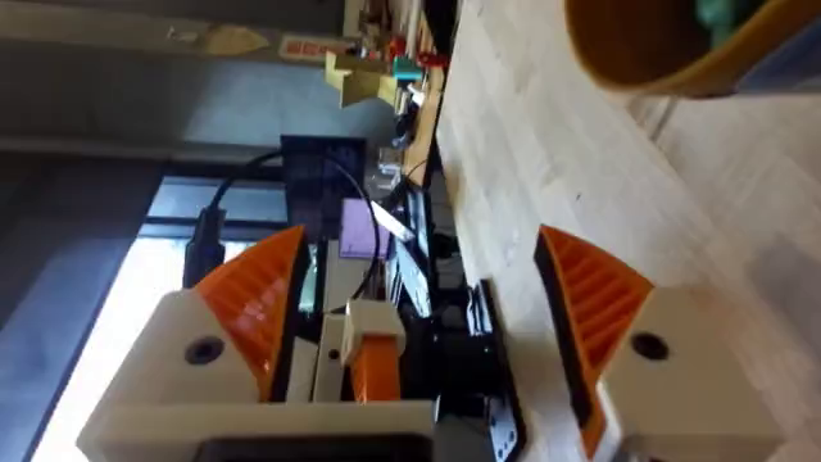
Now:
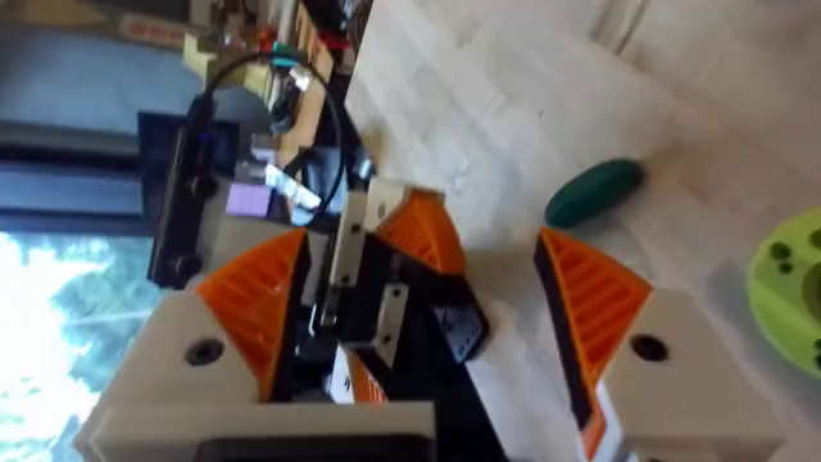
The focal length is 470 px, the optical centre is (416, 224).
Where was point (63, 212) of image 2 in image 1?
[236, 215]
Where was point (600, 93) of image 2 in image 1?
[634, 187]
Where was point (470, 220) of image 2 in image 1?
[517, 296]
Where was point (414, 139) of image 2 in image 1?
[481, 189]
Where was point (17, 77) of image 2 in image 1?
[204, 103]
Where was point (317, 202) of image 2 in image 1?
[411, 232]
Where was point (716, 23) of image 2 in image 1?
[764, 126]
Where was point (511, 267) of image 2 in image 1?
[548, 367]
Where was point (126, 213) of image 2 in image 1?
[283, 216]
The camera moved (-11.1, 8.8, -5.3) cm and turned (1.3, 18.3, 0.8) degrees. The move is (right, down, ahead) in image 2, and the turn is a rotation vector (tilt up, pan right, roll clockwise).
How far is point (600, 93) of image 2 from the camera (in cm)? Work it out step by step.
In image 1: (634, 187)
Lens distortion: small
Corrected for the turn = (634, 187) rotated by (-1.3, -18.3, -0.8) degrees = (470, 199)
Shift in x = 470 - 600 = -130 px
Pixels from centre = 470 - 416 = 54 px
Depth = (focal length · move right - pixels from centre · move ahead) / shift = (470 · (-11.1) - 54 · (-5.3)) / (-130) = (-5217 - (-286.2)) / (-130) = -4930.8 / (-130) = 37.9 cm
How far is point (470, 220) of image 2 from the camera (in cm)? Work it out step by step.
In image 1: (517, 296)
Lens distortion: small
Corrected for the turn = (517, 296) rotated by (-1.3, -18.3, -0.8) degrees = (366, 305)
Shift in x = 366 - 470 = -104 px
Pixels from centre = 366 - 416 = -50 px
Depth = (focal length · move right - pixels from centre · move ahead) / shift = (470 · (-11.1) - (-50) · (-5.3)) / (-104) = (-5217 - 265) / (-104) = -5482 / (-104) = 52.7 cm
